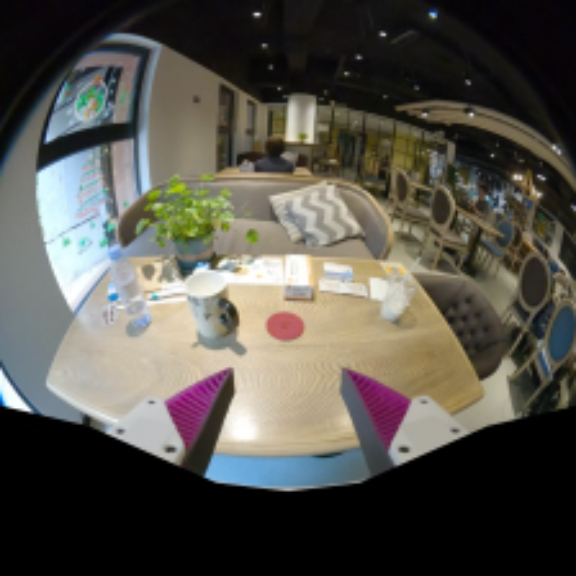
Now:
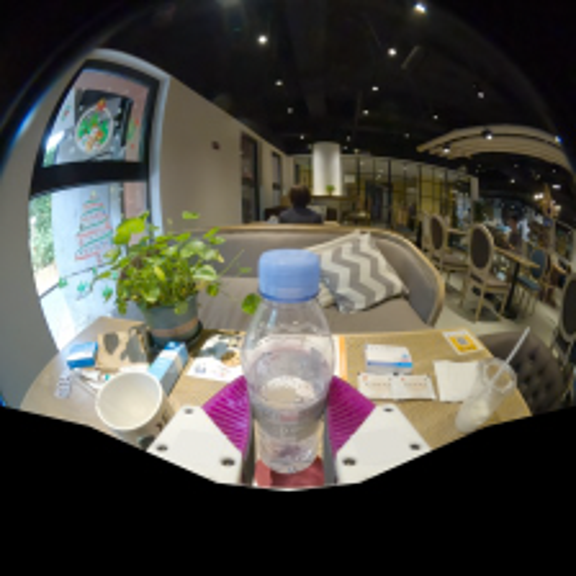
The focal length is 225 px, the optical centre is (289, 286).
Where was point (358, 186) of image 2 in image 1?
[331, 135]
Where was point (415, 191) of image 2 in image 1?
[389, 144]
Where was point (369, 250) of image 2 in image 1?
[333, 199]
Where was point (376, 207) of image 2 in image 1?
[348, 154]
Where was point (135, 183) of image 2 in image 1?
[124, 142]
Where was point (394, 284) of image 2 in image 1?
[353, 227]
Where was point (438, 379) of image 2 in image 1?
[371, 287]
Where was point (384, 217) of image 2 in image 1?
[355, 164]
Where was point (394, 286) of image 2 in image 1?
[352, 229]
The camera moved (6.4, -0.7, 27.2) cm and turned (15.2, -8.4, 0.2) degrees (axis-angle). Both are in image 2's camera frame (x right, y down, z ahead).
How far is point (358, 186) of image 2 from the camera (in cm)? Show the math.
Match in image 1: (331, 135)
Lens distortion: too large to triangulate
Estimated depth ≈ 539.3 cm
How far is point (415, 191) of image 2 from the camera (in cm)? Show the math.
Match in image 1: (389, 144)
Lens distortion: too large to triangulate
Estimated depth ≈ 507.4 cm
